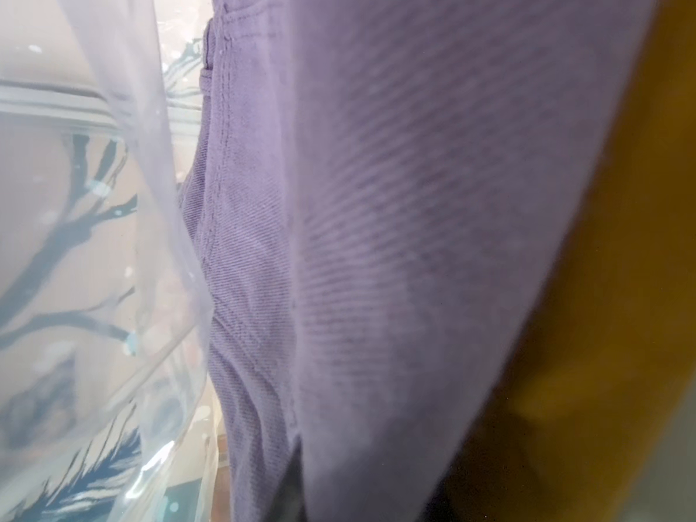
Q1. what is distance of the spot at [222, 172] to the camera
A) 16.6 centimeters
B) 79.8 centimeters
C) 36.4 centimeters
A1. A

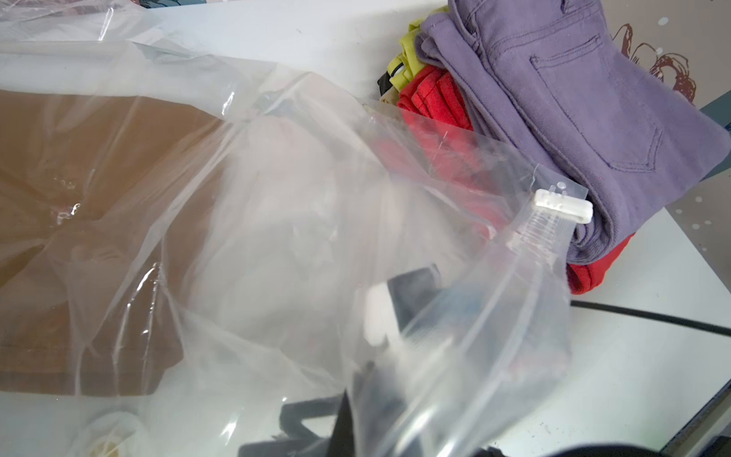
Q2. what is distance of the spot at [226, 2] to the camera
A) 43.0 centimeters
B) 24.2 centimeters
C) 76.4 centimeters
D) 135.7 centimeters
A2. A

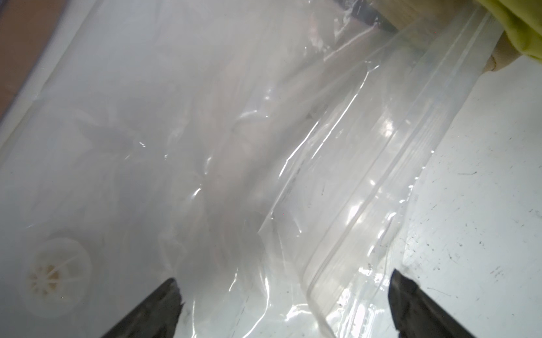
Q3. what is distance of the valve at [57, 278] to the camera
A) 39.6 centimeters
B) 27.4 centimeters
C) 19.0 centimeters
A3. C

